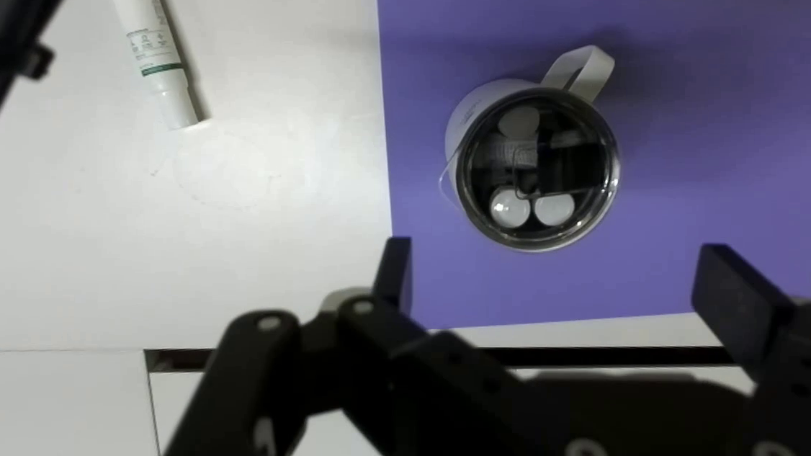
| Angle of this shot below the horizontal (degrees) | 70 |
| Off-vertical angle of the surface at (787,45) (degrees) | 90 |
